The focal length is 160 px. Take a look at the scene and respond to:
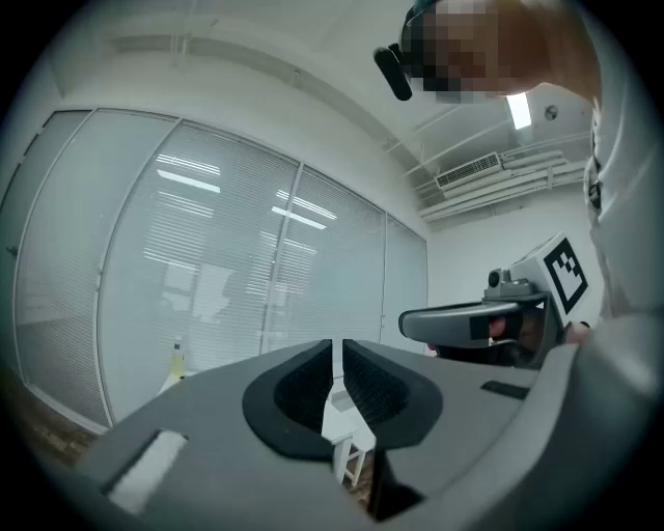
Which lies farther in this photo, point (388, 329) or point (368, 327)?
point (388, 329)

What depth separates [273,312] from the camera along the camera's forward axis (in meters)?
0.961

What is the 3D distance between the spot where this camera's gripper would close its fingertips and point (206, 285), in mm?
994

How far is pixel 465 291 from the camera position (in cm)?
182.0

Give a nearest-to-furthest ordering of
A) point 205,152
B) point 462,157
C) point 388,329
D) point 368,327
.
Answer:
point 205,152 → point 368,327 → point 388,329 → point 462,157

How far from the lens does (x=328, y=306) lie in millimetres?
1191

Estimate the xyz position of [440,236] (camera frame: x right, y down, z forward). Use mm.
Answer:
(1801, -468, 2327)

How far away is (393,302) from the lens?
163.7 centimetres

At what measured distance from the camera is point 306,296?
3.621 feet

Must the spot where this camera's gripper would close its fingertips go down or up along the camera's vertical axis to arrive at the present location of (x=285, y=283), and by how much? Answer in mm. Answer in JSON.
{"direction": "down", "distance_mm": 76}

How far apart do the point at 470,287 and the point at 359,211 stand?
1.894m

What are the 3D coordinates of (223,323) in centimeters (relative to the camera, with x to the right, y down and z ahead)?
(-65.2, 34.8, 78.7)

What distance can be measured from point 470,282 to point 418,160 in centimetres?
192.7

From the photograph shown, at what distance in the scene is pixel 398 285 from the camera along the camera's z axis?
1727 mm

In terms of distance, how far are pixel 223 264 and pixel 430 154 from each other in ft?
9.225

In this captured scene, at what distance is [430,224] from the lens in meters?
2.498

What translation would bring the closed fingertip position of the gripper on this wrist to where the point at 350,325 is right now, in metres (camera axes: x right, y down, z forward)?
(0.133, 0.462, 1.167)

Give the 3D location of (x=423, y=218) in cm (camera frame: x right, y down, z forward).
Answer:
(150.7, -77.6, 235.4)

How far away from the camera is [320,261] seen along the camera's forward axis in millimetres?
1204

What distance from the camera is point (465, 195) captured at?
1664 mm

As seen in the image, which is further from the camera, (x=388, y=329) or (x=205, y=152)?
(x=388, y=329)

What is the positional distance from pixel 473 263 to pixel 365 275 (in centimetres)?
177.2

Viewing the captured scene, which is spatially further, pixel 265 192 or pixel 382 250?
pixel 382 250

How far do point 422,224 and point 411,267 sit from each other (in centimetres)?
89.6

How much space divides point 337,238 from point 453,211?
1.897 m

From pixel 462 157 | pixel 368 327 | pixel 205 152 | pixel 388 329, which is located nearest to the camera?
pixel 205 152

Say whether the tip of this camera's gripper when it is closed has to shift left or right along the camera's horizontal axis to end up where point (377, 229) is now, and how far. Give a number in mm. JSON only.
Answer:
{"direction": "right", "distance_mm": 465}
